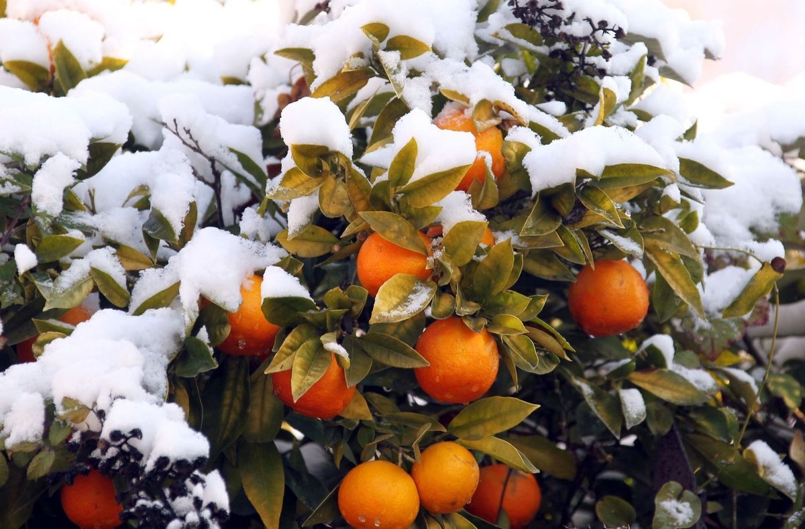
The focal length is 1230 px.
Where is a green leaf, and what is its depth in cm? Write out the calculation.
Position in the image: (225, 403)
Edge pixels: (214, 458), (235, 356)
Apparent span = √((235 − 214)² + (458 − 356)²) = 104 px
Actual span ≈ 8.2 cm
Distance from the camera = focal length × actual span ÷ apparent span = 1230 × 8.2 ÷ 104 = 97.0 cm
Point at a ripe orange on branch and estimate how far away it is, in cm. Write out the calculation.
Position in the image: (480, 143)
Edge pixels: (450, 104), (496, 178)
Apparent span = √((496 − 450)² + (178 − 104)²) = 87 px
Actual span ≈ 6.9 cm
Distance from the camera = focal length × actual span ÷ apparent span = 1230 × 6.9 ÷ 87 = 97.6 cm
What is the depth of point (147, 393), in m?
0.890
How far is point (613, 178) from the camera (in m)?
0.940
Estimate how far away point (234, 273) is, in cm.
93.7
